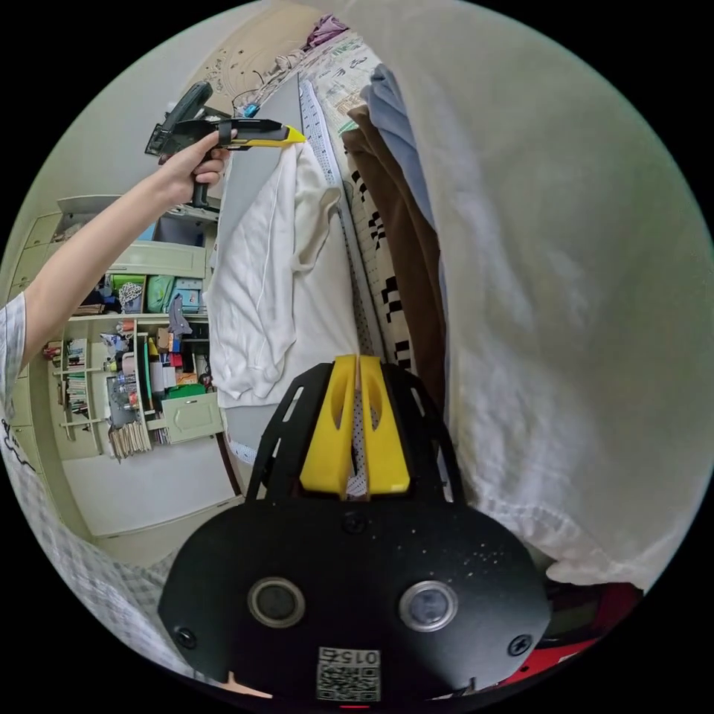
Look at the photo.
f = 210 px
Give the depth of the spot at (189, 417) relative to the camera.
159.2 centimetres
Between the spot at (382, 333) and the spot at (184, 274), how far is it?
249.4 centimetres
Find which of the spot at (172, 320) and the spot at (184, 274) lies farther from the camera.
the spot at (184, 274)
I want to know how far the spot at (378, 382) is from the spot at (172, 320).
191.0 centimetres
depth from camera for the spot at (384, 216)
17.3 centimetres
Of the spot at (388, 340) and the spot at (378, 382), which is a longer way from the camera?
the spot at (388, 340)
